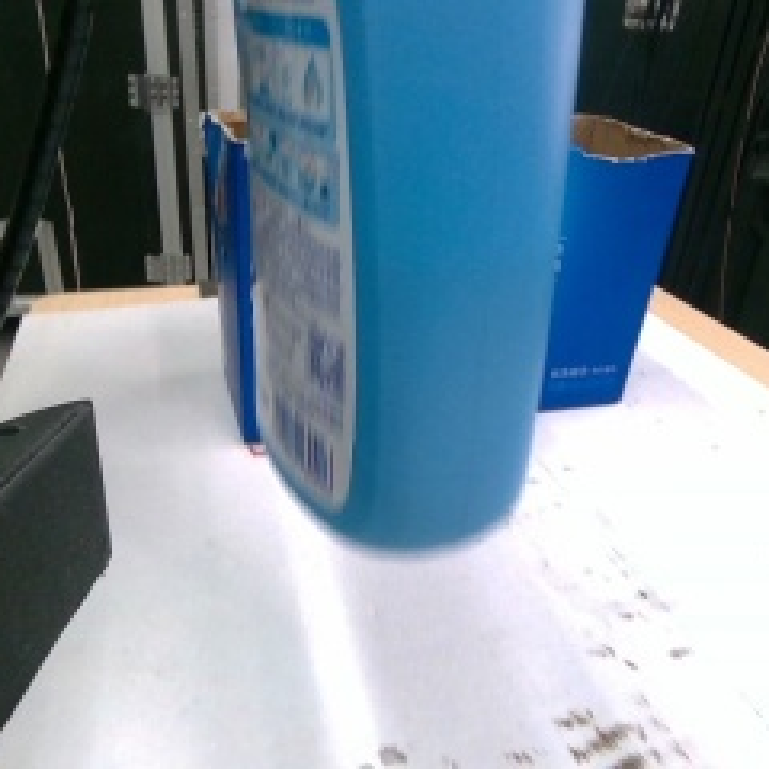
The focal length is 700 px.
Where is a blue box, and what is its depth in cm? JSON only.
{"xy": [629, 165], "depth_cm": 36.5}
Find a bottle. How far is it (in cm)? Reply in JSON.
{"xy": [414, 91], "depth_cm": 9.8}
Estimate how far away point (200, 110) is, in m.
1.645
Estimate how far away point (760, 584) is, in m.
0.310
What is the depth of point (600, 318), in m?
0.414
